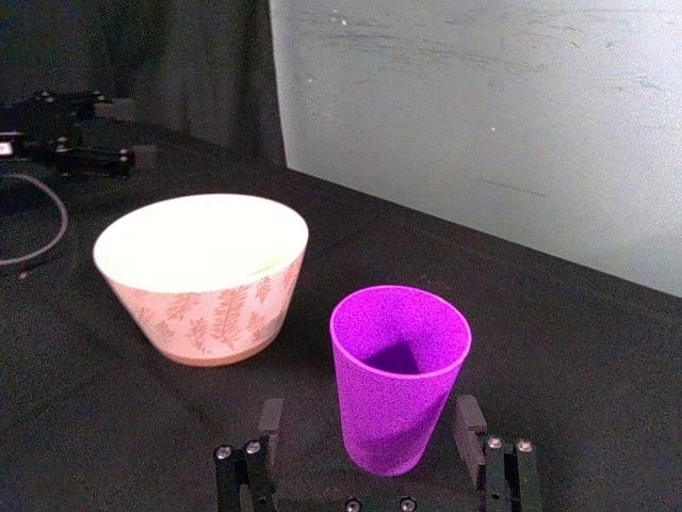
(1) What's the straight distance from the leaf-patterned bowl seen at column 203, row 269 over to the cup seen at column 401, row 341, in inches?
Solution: About 7.3 inches apart.
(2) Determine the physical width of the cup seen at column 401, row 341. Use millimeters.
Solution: Just about 53 millimeters.
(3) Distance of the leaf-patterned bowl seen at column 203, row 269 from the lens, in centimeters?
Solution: It's about 33.9 centimeters away.
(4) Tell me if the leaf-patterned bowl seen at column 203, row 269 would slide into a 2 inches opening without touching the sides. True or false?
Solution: False
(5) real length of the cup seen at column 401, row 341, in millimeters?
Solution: 93 millimeters.
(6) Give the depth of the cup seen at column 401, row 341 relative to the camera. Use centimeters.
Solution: 22.9 centimeters or so.
